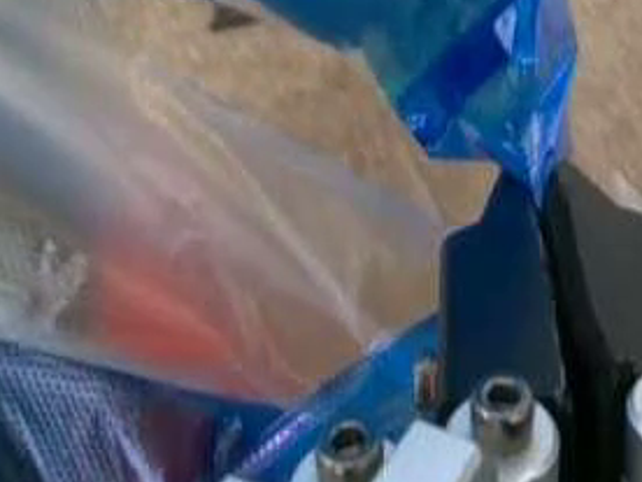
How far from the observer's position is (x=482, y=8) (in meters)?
0.122

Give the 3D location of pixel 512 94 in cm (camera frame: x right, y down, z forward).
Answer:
(3.2, -1.8, 12.3)

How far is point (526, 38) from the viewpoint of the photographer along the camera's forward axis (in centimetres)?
12.1

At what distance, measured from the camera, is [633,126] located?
0.310m

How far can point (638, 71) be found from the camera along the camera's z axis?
316mm

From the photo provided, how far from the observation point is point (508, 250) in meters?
0.109

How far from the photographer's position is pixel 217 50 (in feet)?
1.412

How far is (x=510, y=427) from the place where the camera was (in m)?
0.081

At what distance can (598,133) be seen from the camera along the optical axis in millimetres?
317

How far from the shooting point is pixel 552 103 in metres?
0.123

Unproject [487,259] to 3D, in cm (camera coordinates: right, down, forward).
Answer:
(2.4, 0.2, 10.9)

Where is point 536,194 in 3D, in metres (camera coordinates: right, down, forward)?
(0.035, -0.006, 0.120)
